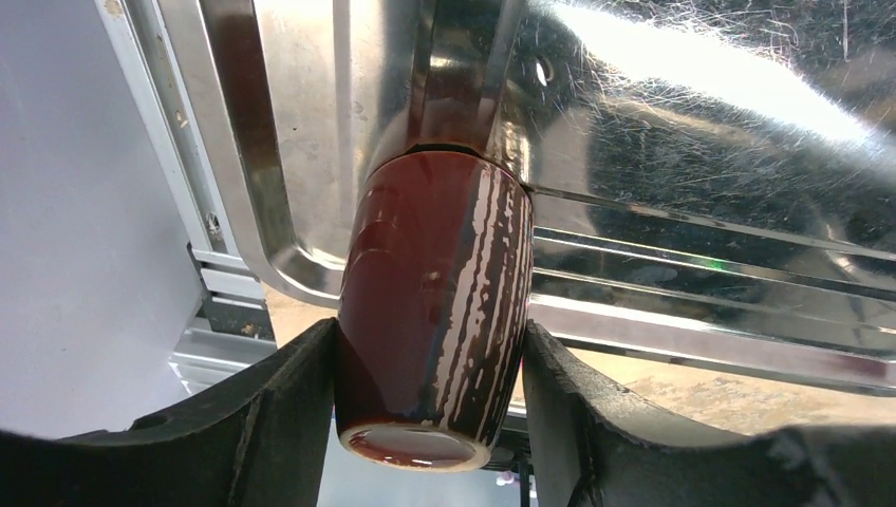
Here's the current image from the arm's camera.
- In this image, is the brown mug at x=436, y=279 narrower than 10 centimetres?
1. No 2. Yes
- 2. Yes
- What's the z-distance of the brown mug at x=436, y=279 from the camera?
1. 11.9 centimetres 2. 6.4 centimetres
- 1. 11.9 centimetres
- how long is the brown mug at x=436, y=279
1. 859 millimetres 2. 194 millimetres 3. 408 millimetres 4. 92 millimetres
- 4. 92 millimetres
